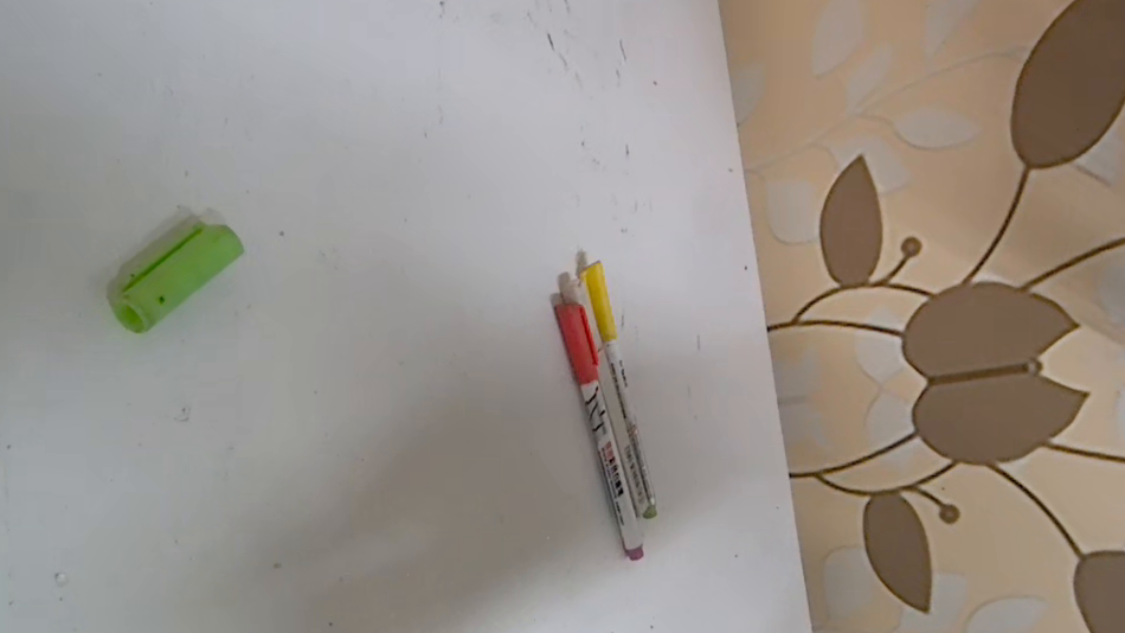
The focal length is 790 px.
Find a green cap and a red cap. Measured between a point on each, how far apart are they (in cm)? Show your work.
Green cap: at (210, 249), depth ~ 23.2 cm
Red cap: at (565, 313), depth ~ 40.8 cm
Gap across the image ~ 10.2 cm
Depth gap = 40.8 - 23.2 = 17.6 cm
Total distance = sqrt(gap across the image**2 + depth gap**2) = sqrt(10.2**2 + 17.6**2) = 20.3 cm
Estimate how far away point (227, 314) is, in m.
0.246
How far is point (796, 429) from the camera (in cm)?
76.8
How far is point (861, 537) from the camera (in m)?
0.747
